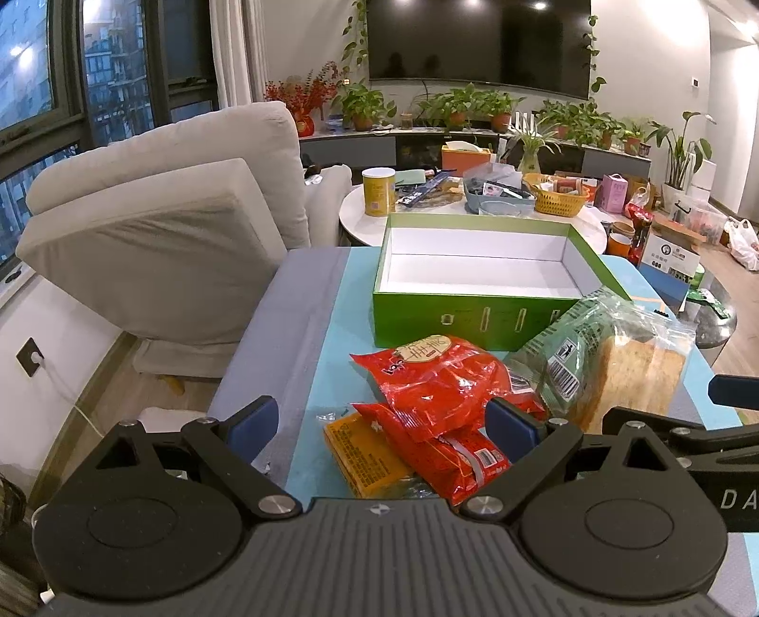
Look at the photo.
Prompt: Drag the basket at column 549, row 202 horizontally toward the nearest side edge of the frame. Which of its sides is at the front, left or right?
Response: right

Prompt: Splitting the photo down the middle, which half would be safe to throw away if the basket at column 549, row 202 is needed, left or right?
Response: left

